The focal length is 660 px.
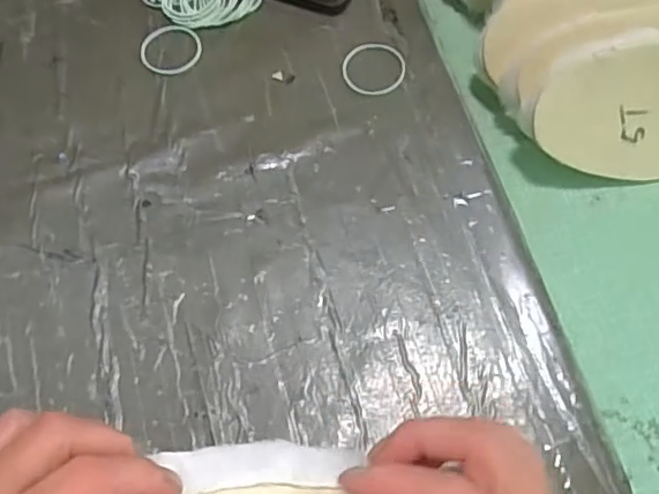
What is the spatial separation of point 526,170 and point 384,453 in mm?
270

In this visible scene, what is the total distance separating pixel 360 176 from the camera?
1.362 feet

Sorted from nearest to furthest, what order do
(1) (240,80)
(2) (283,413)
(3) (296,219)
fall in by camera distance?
(2) (283,413), (3) (296,219), (1) (240,80)

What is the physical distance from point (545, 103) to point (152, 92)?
0.257 m

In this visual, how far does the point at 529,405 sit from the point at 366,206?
149 millimetres

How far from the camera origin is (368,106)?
43.4 cm

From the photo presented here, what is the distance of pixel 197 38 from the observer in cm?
46.5

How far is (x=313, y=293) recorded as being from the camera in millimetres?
387

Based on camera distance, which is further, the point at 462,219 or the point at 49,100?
the point at 49,100

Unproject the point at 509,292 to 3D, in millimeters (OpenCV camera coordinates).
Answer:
(103, 26, 375)

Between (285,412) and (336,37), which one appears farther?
(336,37)

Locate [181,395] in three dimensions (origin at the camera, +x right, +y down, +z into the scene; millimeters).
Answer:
(-81, 81, 368)

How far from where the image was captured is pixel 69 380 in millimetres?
376

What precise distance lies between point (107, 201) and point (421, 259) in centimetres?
19.9

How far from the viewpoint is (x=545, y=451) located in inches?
13.41

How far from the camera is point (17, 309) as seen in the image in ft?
1.302

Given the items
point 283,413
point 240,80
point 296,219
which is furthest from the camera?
point 240,80

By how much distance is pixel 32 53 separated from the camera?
0.473m

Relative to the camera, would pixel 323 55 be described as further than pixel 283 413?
Yes

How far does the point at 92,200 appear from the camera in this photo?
1.385 feet

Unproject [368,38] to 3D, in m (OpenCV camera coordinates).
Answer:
(0.027, -0.142, 0.451)

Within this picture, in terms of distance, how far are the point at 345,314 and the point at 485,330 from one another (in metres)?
0.079

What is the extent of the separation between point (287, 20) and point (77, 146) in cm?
16.6
